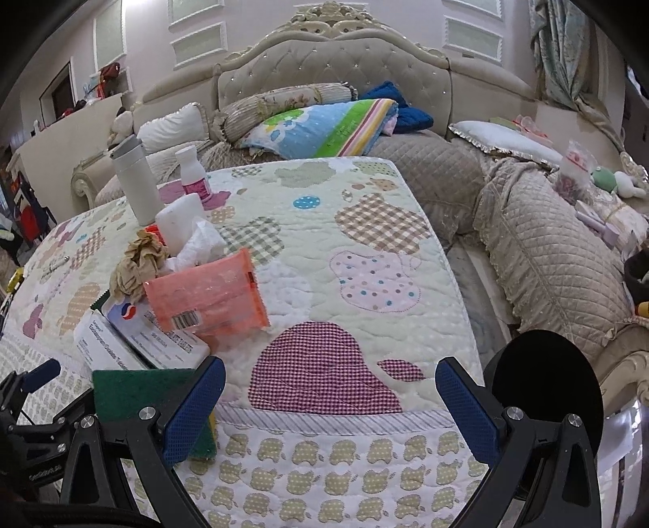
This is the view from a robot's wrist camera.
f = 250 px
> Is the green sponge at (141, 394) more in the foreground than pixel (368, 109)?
yes
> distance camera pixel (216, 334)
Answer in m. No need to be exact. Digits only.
0.19
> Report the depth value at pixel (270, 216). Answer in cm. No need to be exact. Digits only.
35
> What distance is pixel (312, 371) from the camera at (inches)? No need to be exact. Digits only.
8
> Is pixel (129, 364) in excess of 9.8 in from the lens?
no
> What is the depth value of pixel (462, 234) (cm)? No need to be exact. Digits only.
106
